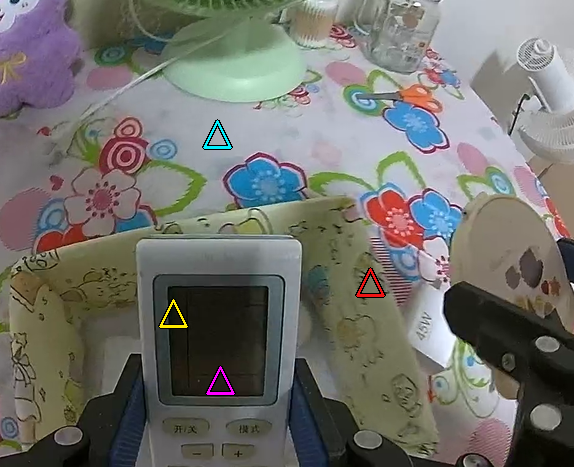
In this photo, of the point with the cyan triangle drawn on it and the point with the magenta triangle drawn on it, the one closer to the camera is the point with the magenta triangle drawn on it.
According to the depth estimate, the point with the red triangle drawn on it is 20.1 centimeters from the camera.
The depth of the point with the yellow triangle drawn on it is 9.4 centimeters.
